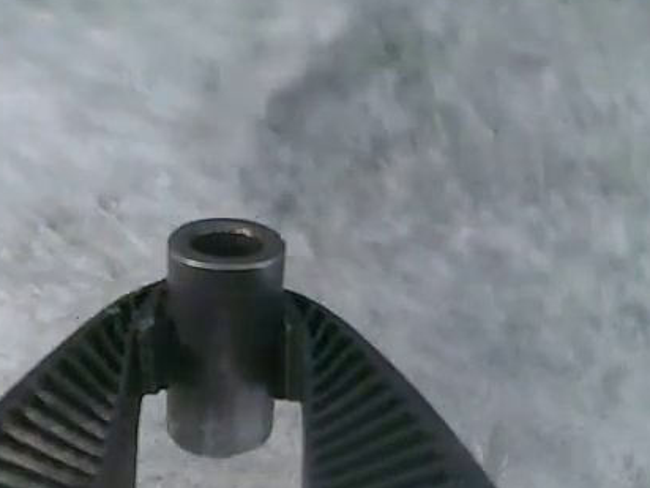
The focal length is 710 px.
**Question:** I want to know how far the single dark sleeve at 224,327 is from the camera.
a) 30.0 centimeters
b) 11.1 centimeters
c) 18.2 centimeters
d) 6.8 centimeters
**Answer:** b) 11.1 centimeters

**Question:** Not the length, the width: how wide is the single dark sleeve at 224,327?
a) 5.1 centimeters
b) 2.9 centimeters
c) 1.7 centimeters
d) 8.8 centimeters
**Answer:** c) 1.7 centimeters

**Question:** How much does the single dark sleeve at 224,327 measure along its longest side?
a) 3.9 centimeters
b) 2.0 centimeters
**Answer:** a) 3.9 centimeters

